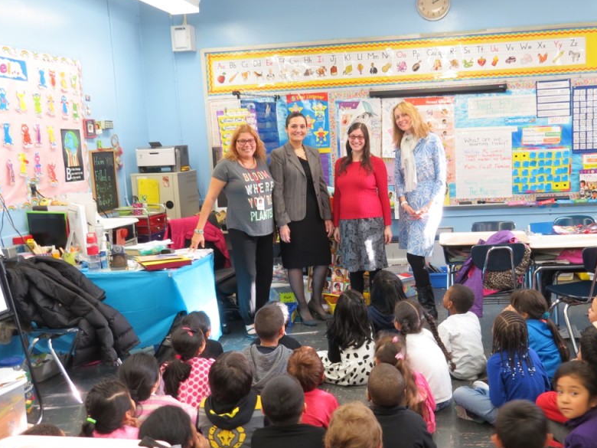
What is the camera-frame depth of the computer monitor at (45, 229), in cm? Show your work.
Edges: (28, 229), (68, 229)
Actual size across the view ≈ 27.1 cm
Size in pixels = 68 − 28 = 40 px
Focal length ≈ 660 px
Depth = focal length × actual size ÷ size in pixels = 660 × 27.1 ÷ 40 = 447.1 cm
